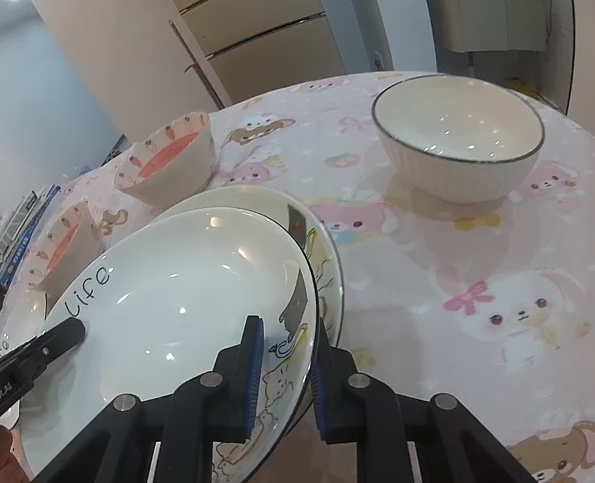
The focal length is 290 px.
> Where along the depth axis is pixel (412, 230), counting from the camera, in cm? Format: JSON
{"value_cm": 17.9}
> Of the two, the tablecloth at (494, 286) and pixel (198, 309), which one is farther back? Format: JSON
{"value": "pixel (198, 309)"}
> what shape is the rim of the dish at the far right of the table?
round
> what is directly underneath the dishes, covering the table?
a cartoon-patterned tablecloth
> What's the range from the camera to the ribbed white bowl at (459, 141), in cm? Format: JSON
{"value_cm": 18.5}
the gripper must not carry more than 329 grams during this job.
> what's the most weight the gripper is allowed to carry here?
it can carry up to 329 grams.
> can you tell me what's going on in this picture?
a black gripper is at a white plate with drawings on it, with another plate behind it and several bowls around on a table covered in a cute cartoon animal cloth.
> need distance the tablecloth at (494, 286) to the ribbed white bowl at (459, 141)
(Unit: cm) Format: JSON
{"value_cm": 11.3}
